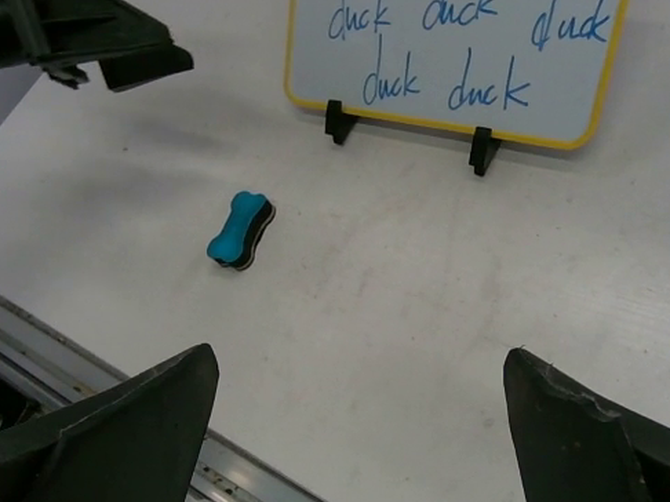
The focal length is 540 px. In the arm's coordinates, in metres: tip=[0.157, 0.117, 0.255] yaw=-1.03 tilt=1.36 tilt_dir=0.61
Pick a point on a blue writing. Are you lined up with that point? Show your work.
Blue writing: at (441, 10)
Spot straight below the gripper: (486, 480)
Offset right in the image ≈ 0.004 m
Offset up in the image ≈ 0.351 m
Image right, in the arm's axes = (cos(yaw), sin(yaw)) = (cos(-1.03), sin(-1.03)) = (0.515, -0.857)
Image up, in the arm's axes = (-sin(yaw), cos(yaw)) = (0.857, 0.515)
Move = offset right * image right + offset up * image up = 0.004 * (0.515, -0.857) + 0.351 * (0.857, 0.515) = (0.303, 0.177) m
New position = tip + move = (0.157, 0.117) + (0.303, 0.177) = (0.460, 0.294) m
Length of the move = sqrt(0.303^2 + 0.177^2) = 0.351 m
Lined up (within 0.02 m)? 0.351 >= 0.02, so no
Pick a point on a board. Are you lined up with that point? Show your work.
Board: at (454, 44)
Spot straight below the gripper: (486, 480)
Offset right in the image ≈ 0.010 m, after correcting for the viewing angle (in raw pixels, the point is left of the landing spot)
Offset up in the image ≈ 0.326 m
Image right, in the arm's axes = (cos(yaw), sin(yaw)) = (cos(-1.03), sin(-1.03)) = (0.515, -0.857)
Image up, in the arm's axes = (-sin(yaw), cos(yaw)) = (0.857, 0.515)
Move = offset right * image right + offset up * image up = 0.010 * (0.515, -0.857) + 0.326 * (0.857, 0.515) = (0.285, 0.159) m
New position = tip + move = (0.157, 0.117) + (0.285, 0.159) = (0.442, 0.276) m
Length of the move = sqrt(0.285^2 + 0.159^2) = 0.326 m
Lined up (within 0.02 m)? 0.326 >= 0.02, so no
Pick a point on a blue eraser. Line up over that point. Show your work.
Blue eraser: at (233, 247)
Spot straight below the gripper: (486, 480)
Offset right in the image ≈ -0.205 m
Offset up in the image ≈ 0.201 m
Image right, in the arm's axes = (cos(yaw), sin(yaw)) = (cos(-1.03), sin(-1.03)) = (0.515, -0.857)
Image up, in the arm's axes = (-sin(yaw), cos(yaw)) = (0.857, 0.515)
Move = offset right * image right + offset up * image up = -0.205 * (0.515, -0.857) + 0.201 * (0.857, 0.515) = (0.067, 0.279) m
New position = tip + move = (0.157, 0.117) + (0.067, 0.279) = (0.224, 0.396) m
Length of the move = sqrt(0.067^2 + 0.279^2) = 0.287 m
Lined up before moving (within 0.02 m)? 0.287 >= 0.02, so no
